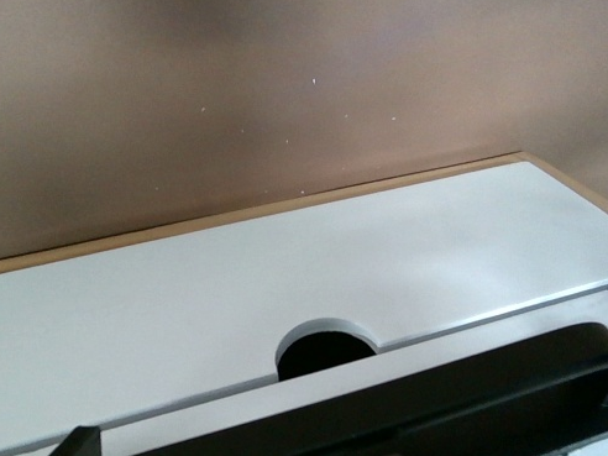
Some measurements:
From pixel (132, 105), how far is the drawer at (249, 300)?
The distance is about 101 millimetres.
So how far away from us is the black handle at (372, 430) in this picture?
Estimated at 136 millimetres.
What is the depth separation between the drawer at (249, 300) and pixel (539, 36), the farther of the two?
My estimate is 52 millimetres.
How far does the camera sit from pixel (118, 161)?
224 millimetres from the camera.
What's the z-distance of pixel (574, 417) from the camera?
Pixel (574, 417) sits about 158 millimetres away.
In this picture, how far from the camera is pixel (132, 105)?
It's about 212 millimetres away.
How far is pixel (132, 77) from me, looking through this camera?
206 millimetres from the camera.
